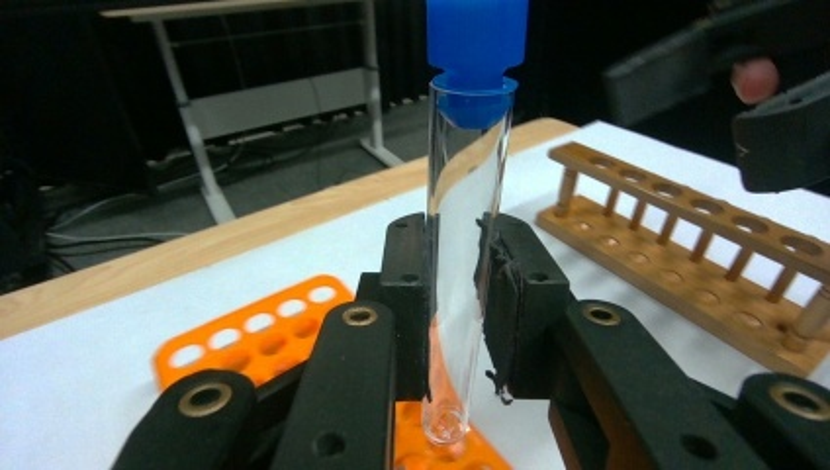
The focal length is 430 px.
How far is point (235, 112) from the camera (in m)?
1.629
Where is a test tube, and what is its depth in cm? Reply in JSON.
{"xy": [468, 112], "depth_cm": 6.3}
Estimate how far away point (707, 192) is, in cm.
49.1
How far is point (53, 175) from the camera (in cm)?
160.6
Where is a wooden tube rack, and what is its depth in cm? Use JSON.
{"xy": [774, 328], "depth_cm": 30.8}
